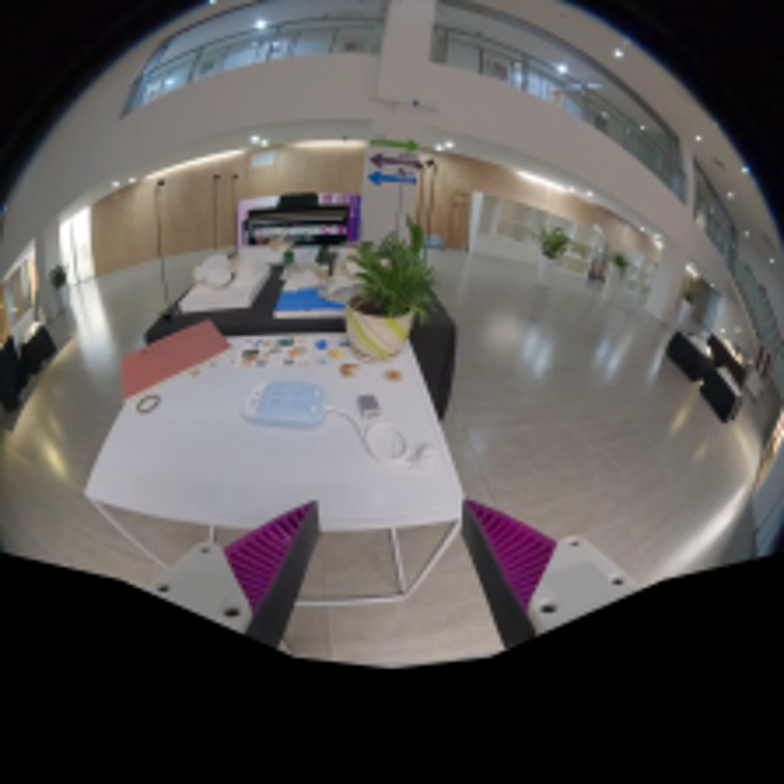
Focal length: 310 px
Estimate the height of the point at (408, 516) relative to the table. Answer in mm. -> Its height is 0 millimetres.
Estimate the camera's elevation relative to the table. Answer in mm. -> It's 465 millimetres up.
